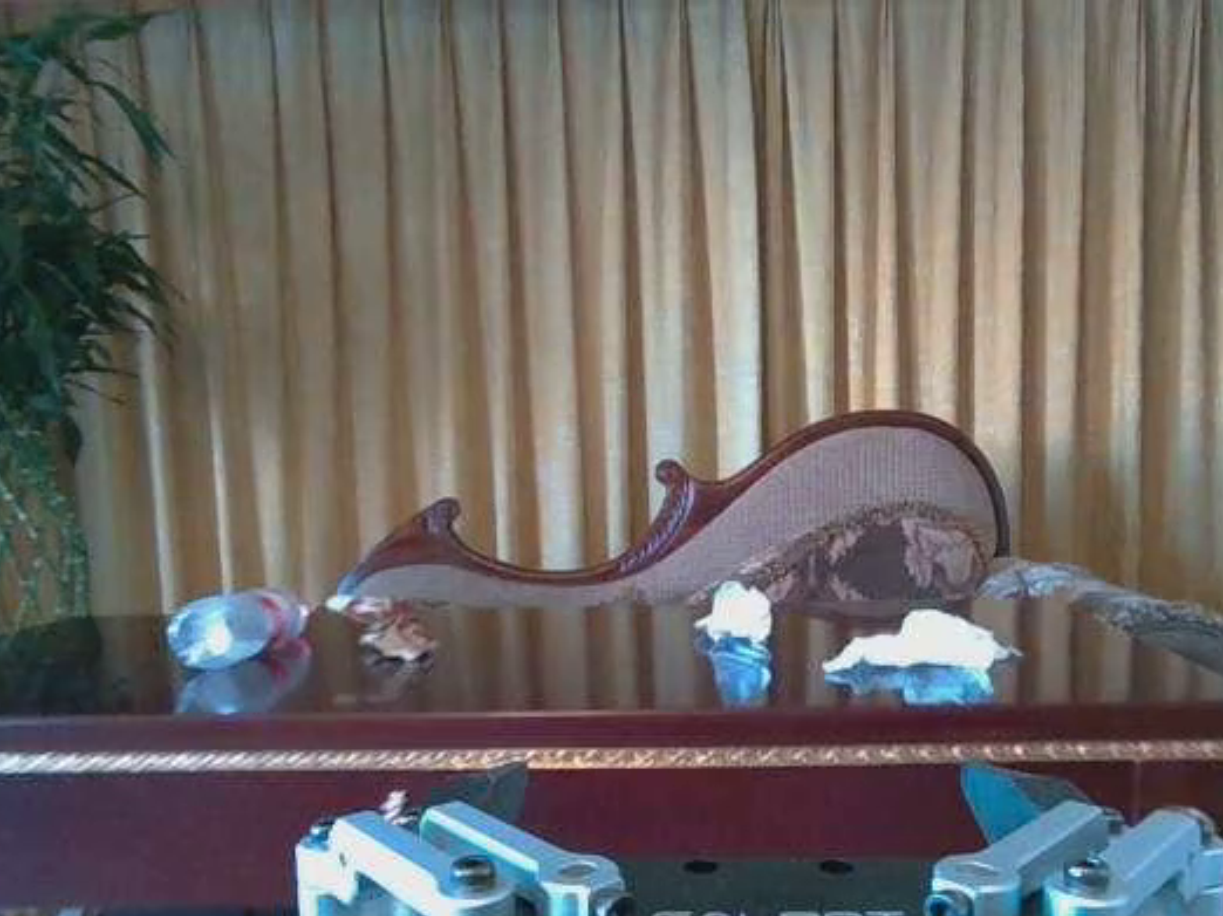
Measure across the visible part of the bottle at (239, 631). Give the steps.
Physical size: about 6.0 cm
Edges: (231, 592), (245, 659)
Size in the image = sqrt((245 - 231)^2 + (659 - 592)^2) = 68 px
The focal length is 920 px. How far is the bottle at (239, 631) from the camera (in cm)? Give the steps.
Depth = focal length * physical size / size in the image = 920 * 6.0 / 68 = 81.2 cm
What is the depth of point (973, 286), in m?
2.71
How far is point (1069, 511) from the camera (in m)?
2.75
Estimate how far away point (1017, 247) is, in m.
2.67
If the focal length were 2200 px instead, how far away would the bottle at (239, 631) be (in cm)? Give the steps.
Depth = focal length * physical size / size in the image = 2200 * 6.0 / 68 = 194.1 cm
